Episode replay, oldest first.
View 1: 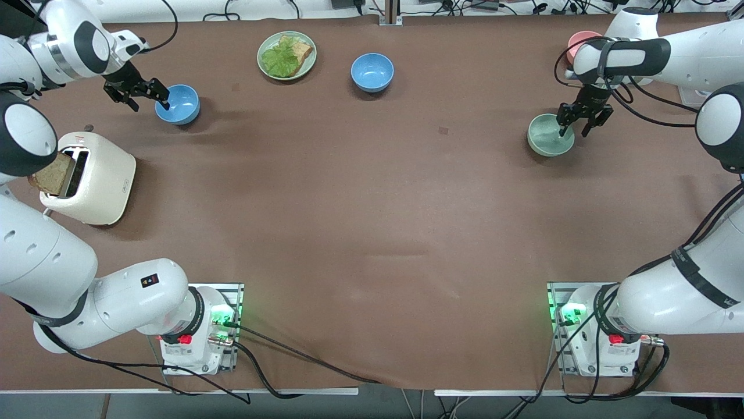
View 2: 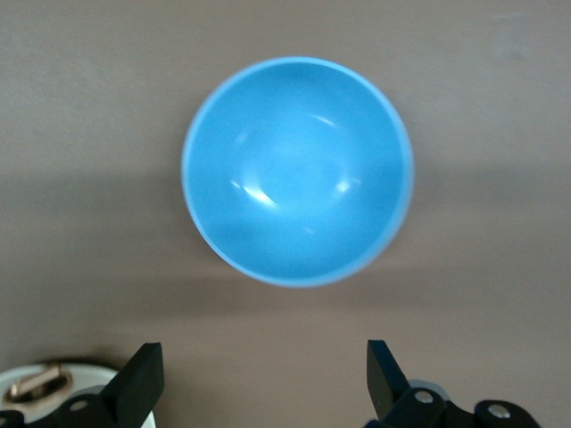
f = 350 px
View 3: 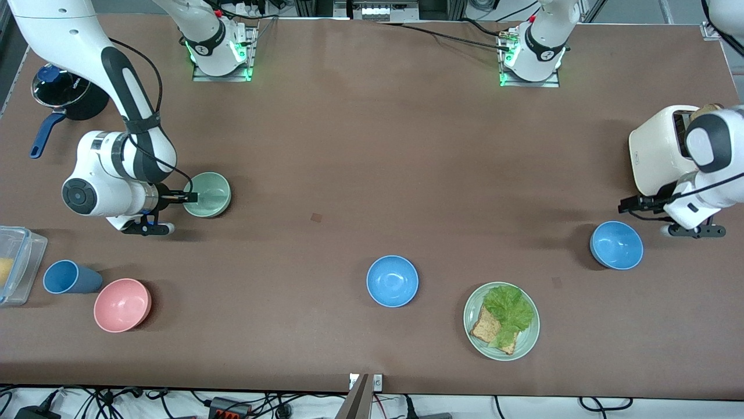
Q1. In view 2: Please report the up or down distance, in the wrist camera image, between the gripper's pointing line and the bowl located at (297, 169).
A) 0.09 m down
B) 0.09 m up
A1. B) 0.09 m up

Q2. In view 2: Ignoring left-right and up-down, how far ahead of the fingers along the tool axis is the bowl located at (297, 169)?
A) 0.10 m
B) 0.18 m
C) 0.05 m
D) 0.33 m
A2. A) 0.10 m

